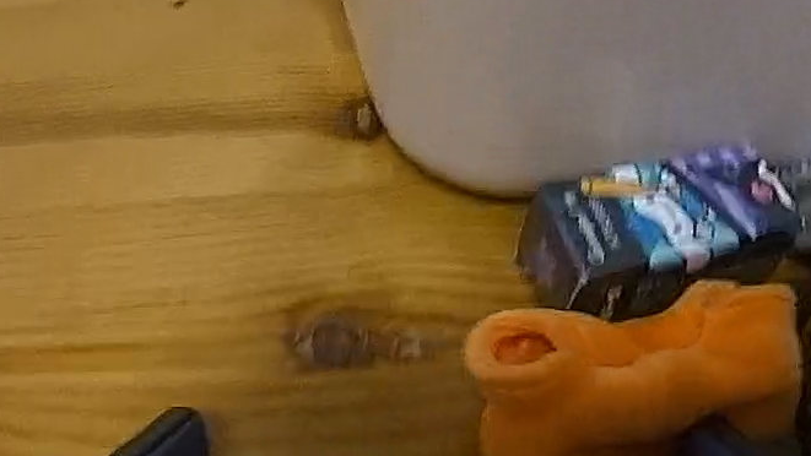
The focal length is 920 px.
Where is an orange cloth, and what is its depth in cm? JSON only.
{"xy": [585, 411], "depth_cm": 13.4}
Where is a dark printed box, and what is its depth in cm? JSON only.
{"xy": [614, 244], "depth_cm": 16.7}
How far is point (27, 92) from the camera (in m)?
0.22
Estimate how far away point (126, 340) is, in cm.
17.4
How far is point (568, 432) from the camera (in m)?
0.14
